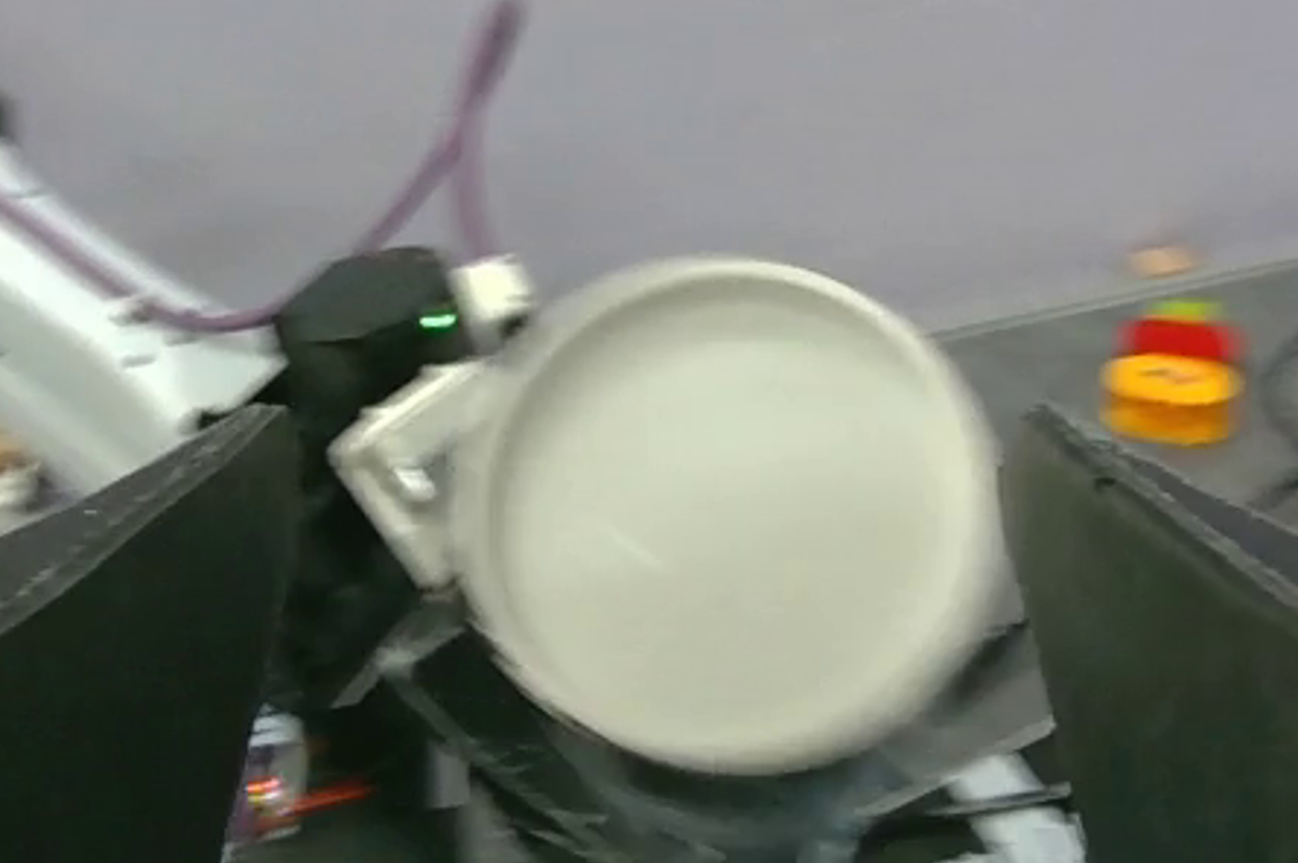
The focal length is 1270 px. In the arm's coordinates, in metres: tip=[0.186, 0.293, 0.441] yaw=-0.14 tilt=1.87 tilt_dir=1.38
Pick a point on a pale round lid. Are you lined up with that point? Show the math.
Pale round lid: at (724, 497)
Where the gripper would land if lowered straight down: (676, 572)
Gap right in the image ≈ 0.008 m
Gap up in the image ≈ 0.008 m
Image right, in the arm's axes = (cos(yaw), sin(yaw)) = (cos(-0.14), sin(-0.14)) = (0.990, -0.140)
Image up, in the arm's axes = (-sin(yaw), cos(yaw)) = (0.140, 0.990)
Move = gap right × image right + gap up × image up = 0.008 × (0.990, -0.140) + 0.008 × (0.140, 0.990) = (0.009, 0.007) m
New position = tip + move = (0.186, 0.293) + (0.009, 0.007) = (0.195, 0.300) m
Length of the move = √(0.009² + 0.007²) = 0.011 m
Lined up (within 0.02 m)? 0.011 < 0.02, so yes
